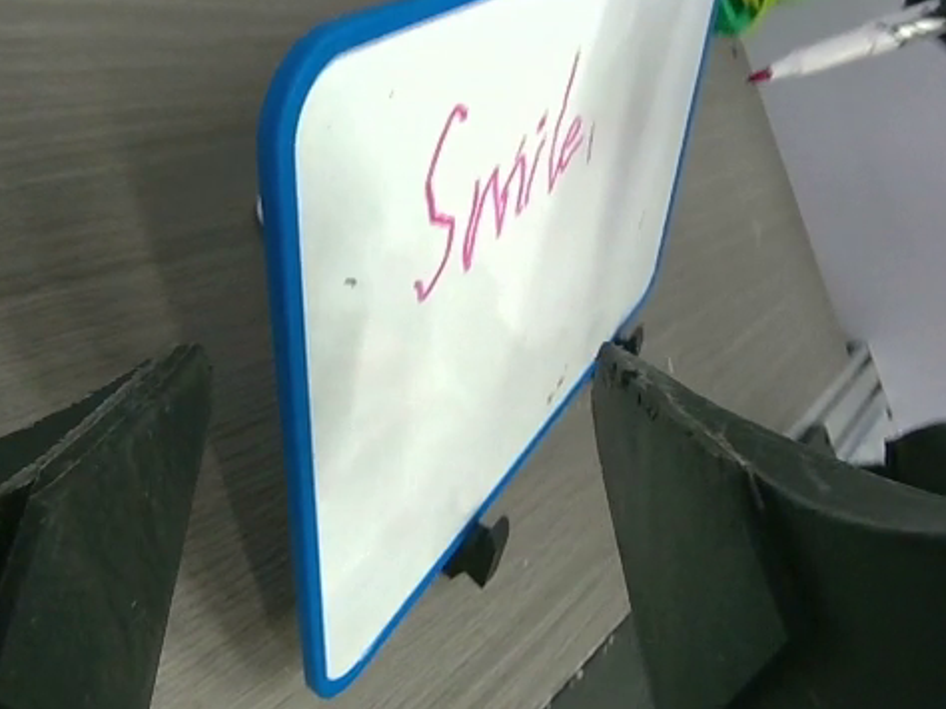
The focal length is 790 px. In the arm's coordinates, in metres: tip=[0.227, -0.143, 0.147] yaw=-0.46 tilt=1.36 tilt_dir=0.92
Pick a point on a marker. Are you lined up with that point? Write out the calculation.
Marker: at (919, 22)
Where the gripper would land if it went straight down: (292, 396)
Gap right in the image: about 0.131 m
Gap up in the image: about 0.110 m
Image right, in the arm's axes = (cos(yaw), sin(yaw)) = (cos(-0.46), sin(-0.46)) = (0.896, -0.444)
Image up, in the arm's axes = (-sin(yaw), cos(yaw)) = (0.444, 0.896)
Move = gap right * image right + gap up * image up = 0.131 * (0.896, -0.444) + 0.110 * (0.444, 0.896) = (0.166, 0.040) m
New position = tip + move = (0.227, -0.143) + (0.166, 0.040) = (0.393, -0.103) m
Distance to move = sqrt(0.166^2 + 0.040^2) = 0.171 m
Lined up (within 0.02 m)? 0.171 >= 0.02, so no
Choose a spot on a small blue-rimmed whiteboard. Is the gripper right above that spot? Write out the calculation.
Small blue-rimmed whiteboard: at (475, 136)
Where the gripper would land if it went straight down: (292, 396)
Gap right in the image: about 0.035 m
Gap up in the image: about 0.070 m
Image right, in the arm's axes = (cos(yaw), sin(yaw)) = (cos(-0.46), sin(-0.46)) = (0.896, -0.444)
Image up, in the arm's axes = (-sin(yaw), cos(yaw)) = (0.444, 0.896)
Move = gap right * image right + gap up * image up = 0.035 * (0.896, -0.444) + 0.070 * (0.444, 0.896) = (0.062, 0.047) m
New position = tip + move = (0.227, -0.143) + (0.062, 0.047) = (0.289, -0.096) m
Distance to move = sqrt(0.062^2 + 0.047^2) = 0.078 m
Lined up (within 0.02 m)? 0.078 >= 0.02, so no
